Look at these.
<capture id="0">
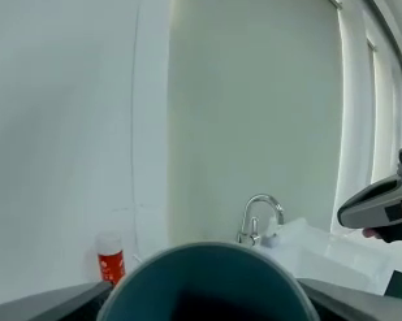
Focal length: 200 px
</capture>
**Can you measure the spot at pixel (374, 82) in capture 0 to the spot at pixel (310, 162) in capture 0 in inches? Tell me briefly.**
Around 42.4 in, point to point.

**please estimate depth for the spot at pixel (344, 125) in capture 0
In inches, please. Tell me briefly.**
Estimated at 56.3 in.

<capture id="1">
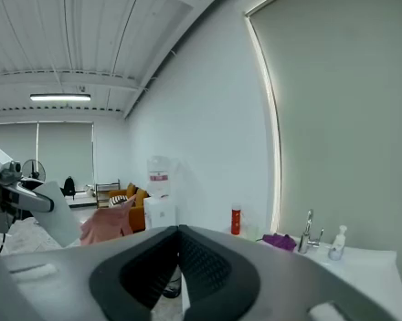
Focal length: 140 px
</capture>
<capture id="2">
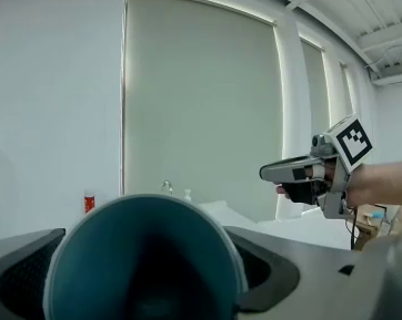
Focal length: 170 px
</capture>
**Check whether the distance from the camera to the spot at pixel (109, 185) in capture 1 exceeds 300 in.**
No

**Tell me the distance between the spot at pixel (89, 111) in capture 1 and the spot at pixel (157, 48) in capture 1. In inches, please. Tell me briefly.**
They're about 122.6 in apart.

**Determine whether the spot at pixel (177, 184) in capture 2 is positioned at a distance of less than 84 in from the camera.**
Yes

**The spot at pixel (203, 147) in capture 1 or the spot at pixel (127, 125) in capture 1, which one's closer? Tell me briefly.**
the spot at pixel (203, 147) in capture 1

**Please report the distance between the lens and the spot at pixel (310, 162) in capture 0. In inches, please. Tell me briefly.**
46.2 in.

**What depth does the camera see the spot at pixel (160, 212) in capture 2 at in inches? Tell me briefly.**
Approximately 3.2 in.

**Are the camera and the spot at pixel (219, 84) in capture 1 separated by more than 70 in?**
No

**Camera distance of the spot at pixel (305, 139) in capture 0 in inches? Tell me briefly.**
The depth is 44.3 in.

